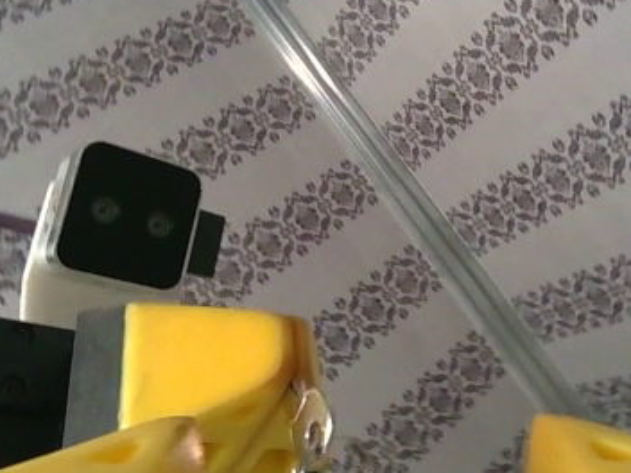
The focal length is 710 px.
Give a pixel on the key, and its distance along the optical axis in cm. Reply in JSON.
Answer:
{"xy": [312, 425], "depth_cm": 15.2}

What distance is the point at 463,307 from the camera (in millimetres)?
898

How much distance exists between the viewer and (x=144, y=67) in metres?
0.851

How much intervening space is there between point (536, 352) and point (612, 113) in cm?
36.9

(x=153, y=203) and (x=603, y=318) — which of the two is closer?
(x=153, y=203)

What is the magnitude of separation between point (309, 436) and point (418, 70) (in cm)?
68.6

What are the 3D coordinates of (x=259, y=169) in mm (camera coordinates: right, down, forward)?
(-68, -83, 863)

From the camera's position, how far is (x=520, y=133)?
72.1 centimetres

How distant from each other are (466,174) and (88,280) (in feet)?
2.148

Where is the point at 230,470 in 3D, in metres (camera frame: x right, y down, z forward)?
(-0.018, 0.049, 0.152)

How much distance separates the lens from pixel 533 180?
742mm

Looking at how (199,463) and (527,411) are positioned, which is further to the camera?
(527,411)

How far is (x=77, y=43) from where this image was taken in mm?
830

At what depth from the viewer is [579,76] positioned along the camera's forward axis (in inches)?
24.68

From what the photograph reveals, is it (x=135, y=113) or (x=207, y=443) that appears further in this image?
(x=135, y=113)

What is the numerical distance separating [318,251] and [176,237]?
24.61 inches

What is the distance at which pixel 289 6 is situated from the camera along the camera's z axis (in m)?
0.911

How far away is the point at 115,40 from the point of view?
33.39 inches
